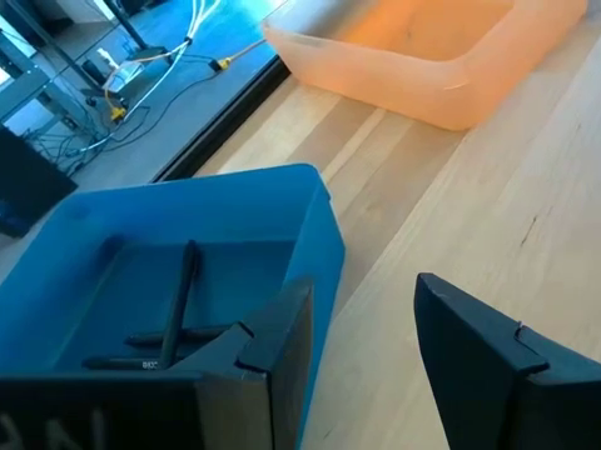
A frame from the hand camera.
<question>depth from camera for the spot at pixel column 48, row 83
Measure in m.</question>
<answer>2.88 meters.</answer>
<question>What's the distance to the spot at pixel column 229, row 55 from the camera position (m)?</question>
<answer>2.98 meters.</answer>
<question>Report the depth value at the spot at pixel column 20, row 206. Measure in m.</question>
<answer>2.64 meters.</answer>
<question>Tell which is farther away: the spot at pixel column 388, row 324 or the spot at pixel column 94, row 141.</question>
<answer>The spot at pixel column 94, row 141.</answer>
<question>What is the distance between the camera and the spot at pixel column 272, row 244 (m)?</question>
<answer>0.32 meters.</answer>
